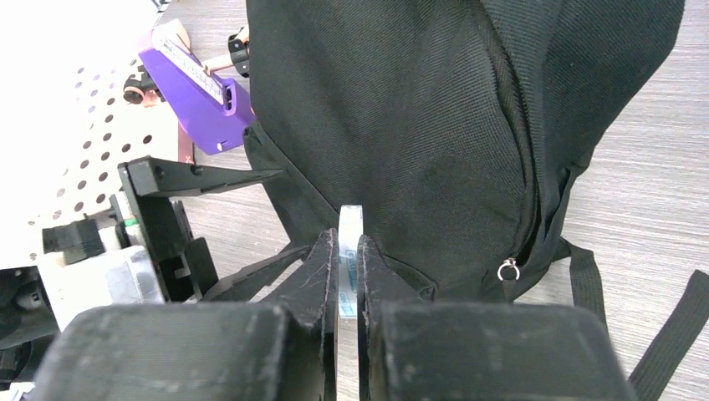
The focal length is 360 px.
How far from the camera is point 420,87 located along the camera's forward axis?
0.164m

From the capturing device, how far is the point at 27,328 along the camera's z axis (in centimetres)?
22.1

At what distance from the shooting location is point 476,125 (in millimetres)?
143

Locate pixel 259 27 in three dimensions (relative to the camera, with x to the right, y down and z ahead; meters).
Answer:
(-0.070, -0.126, 0.260)

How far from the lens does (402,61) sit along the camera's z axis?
0.569 feet

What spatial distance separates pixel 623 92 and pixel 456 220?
0.345 feet

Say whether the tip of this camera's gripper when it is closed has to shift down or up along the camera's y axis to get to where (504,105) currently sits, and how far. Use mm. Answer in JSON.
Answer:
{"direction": "up", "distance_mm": 51}

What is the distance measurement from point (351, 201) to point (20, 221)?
814 mm

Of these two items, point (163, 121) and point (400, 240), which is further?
point (163, 121)

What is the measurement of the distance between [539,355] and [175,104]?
58.5 cm

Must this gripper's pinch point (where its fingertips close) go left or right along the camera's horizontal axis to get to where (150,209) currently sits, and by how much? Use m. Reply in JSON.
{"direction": "left", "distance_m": 0.120}

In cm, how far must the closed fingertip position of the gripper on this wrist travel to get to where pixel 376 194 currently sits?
8.4

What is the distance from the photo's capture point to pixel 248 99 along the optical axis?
0.595 m

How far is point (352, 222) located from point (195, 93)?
1.520 ft

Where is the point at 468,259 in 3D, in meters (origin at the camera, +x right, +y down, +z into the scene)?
(0.067, 0.034, 0.214)

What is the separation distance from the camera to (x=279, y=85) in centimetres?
26.5

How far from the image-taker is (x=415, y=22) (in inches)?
6.35

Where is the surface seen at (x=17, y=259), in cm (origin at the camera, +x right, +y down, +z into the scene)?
(-19.1, 3.2, 20.2)

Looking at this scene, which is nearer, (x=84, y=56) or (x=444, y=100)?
(x=444, y=100)

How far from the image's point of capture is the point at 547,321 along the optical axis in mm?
34

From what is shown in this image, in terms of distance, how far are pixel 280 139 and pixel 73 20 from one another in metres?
0.768

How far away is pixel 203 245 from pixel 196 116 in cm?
33.2

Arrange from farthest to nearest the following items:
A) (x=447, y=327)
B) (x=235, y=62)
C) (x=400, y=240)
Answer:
(x=235, y=62), (x=400, y=240), (x=447, y=327)

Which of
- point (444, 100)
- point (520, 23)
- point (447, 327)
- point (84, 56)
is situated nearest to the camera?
point (447, 327)

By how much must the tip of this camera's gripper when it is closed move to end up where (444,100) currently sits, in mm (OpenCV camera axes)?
(40, -59, 1)

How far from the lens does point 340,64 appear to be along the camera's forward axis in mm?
208
